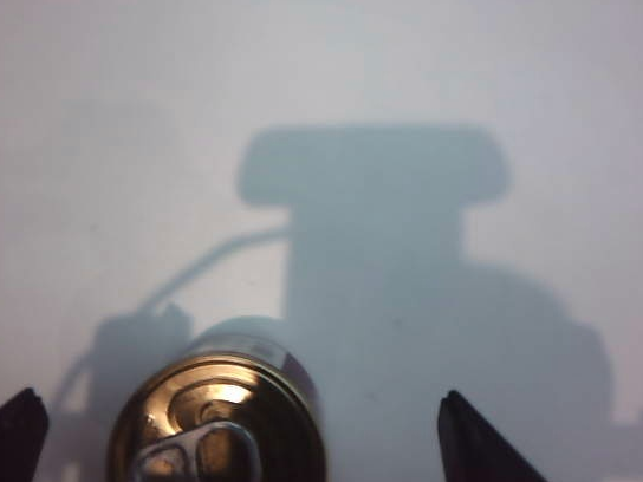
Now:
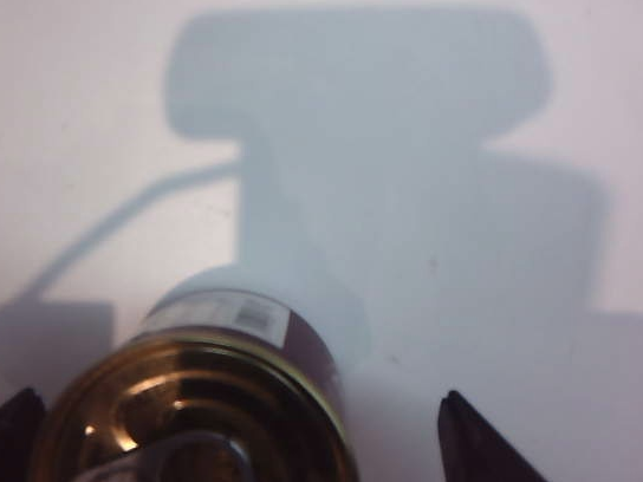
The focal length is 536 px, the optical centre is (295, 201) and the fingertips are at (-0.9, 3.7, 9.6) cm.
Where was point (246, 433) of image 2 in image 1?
[255, 427]
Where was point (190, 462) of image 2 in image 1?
[216, 443]
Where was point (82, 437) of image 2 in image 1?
[145, 423]
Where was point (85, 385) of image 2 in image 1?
[151, 386]
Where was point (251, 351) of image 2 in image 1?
[261, 368]
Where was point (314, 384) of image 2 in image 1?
[303, 395]
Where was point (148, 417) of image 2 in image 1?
[190, 411]
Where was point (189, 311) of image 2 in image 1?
[219, 344]
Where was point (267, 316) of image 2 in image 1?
[271, 351]
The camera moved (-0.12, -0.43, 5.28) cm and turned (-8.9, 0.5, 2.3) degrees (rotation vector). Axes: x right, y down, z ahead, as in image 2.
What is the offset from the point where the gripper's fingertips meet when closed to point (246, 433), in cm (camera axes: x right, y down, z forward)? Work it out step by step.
In image 1: (255, 427)
Lens distortion: small
With the camera's turn undone = (255, 427) rotated by (8.9, -0.5, -2.3) degrees = (259, 336)
Shift in y = 336 − 433 = -97 px
Pixels from centre = 336 − 201 = 135 px
Depth = (focal length × move down − pixels from centre × move ahead) / shift = (536 × (-0.43) − 135 × 5.28) / (-97) = (-230.48 − 712.8) / (-97) = -943.28 / (-97) = 9.7 cm
Right of the camera = (x − centre x) × depth / focal length = (246 − 295) × 9.7 / 536 = -0.9 cm
Down from the camera = (y − centre y) × depth / focal length = (433 − 201) × 9.7 / 536 = 4.2 cm
From the fingertips = (right, down, depth) − fingertips = (-0.9, 4.2, 9.7) − (-0.9, 3.7, 9.6) = (0.0, 0.5, 0.1) cm
Between the fingers? yes
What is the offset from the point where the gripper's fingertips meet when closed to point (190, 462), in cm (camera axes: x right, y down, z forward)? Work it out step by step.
In image 1: (216, 443)
Lens distortion: small
With the camera's turn undone = (216, 443) rotated by (8.9, -0.5, -2.3) degrees = (223, 352)
Shift in y = 352 − 462 = -110 px
Pixels from centre = 352 − 201 = 151 px
Depth = (focal length × move down − pixels from centre × move ahead) / shift = (536 × (-0.43) − 151 × 5.28) / (-110) = (-230.48 − 797.28) / (-110) = -1027.76 / (-110) = 9.3 cm
Right of the camera = (x − centre x) × depth / focal length = (190 − 295) × 9.3 / 536 = -1.8 cm
Down from the camera = (y − centre y) × depth / focal length = (462 − 201) × 9.3 / 536 = 4.5 cm
From the fingertips = (right, down, depth) − fingertips = (-1.8, 4.5, 9.3) − (-0.9, 3.7, 9.6) = (-0.9, 0.8, -0.3) cm
Between the fingers? yes
